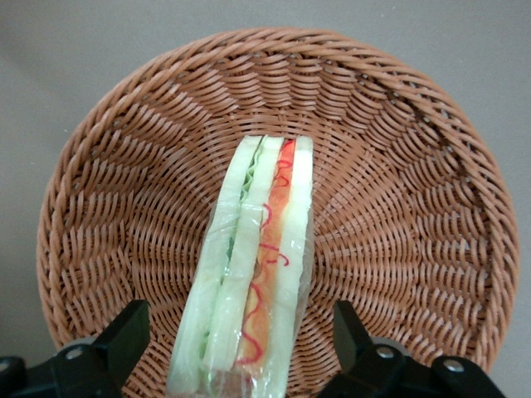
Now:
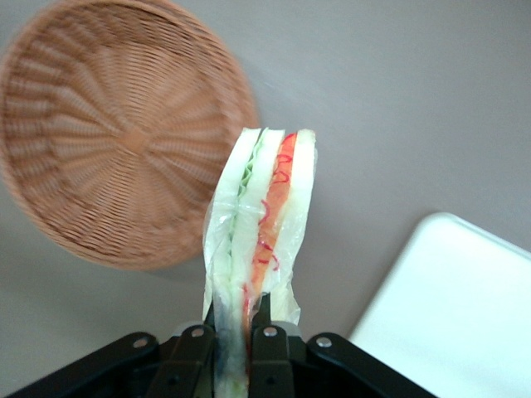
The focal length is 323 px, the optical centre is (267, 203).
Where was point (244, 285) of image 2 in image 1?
moved
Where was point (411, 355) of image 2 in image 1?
out of view
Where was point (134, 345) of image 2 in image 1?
on the gripper
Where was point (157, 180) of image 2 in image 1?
hidden
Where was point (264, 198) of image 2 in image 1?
moved
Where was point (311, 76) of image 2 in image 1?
out of view
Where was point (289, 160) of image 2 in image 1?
moved
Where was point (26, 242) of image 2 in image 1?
[35, 356]
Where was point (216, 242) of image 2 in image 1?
moved
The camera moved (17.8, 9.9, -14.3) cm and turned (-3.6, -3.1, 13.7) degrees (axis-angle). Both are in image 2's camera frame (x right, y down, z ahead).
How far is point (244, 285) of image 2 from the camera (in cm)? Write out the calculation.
In image 1: it moved, so can't triangulate
Estimated depth ≈ 14.9 cm
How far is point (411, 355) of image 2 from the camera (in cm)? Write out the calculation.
In image 1: out of view, so can't triangulate
Estimated depth ≈ 43.9 cm
